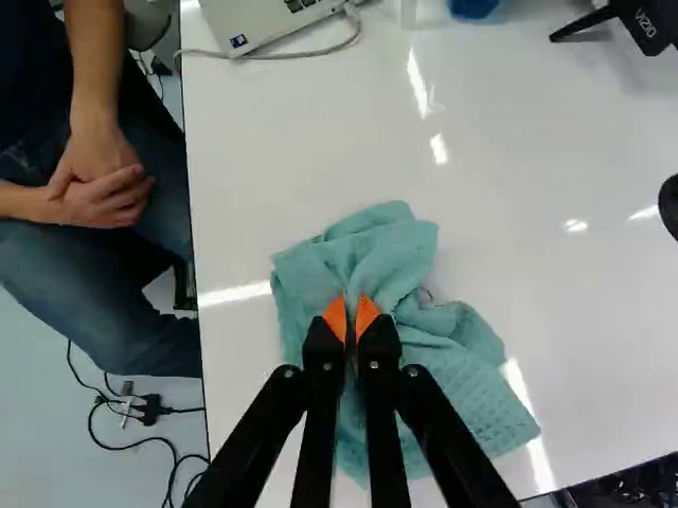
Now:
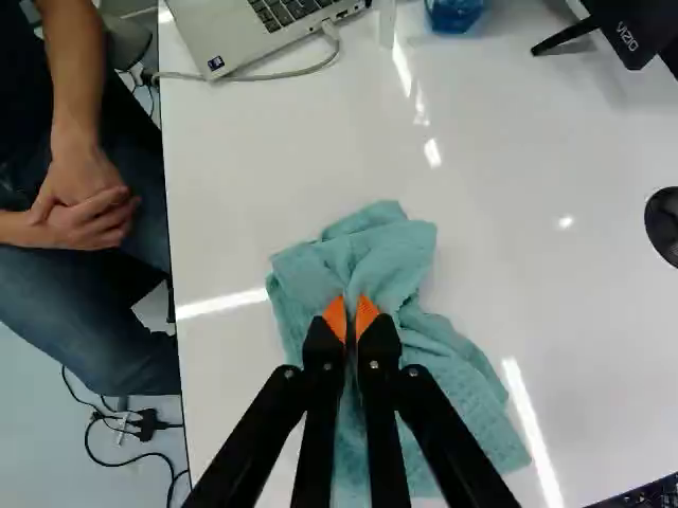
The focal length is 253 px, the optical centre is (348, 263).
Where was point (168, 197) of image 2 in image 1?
[190, 171]
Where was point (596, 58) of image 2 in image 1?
[613, 46]
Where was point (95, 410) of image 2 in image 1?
[99, 393]
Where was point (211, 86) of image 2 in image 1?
[232, 64]
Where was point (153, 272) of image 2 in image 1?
[164, 254]
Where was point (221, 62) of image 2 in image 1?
[244, 40]
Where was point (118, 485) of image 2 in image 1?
[120, 468]
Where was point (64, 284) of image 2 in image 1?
[77, 262]
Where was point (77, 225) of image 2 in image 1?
[94, 202]
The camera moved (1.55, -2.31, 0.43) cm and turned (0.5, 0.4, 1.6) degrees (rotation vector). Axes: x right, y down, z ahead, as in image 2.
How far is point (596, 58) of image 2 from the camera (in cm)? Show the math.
Match in image 1: (613, 46)
Lens distortion: too large to triangulate
Estimated depth: about 28.3 cm
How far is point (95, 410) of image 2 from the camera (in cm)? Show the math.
Match in image 1: (99, 393)
Lens distortion: too large to triangulate
Estimated depth: about 95.8 cm
